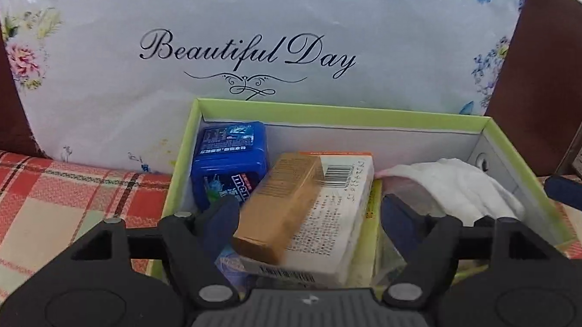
the brown cardboard box at (276,208) real width (metres): 0.037
depth at the brown cardboard box at (276,208) (metres): 0.189
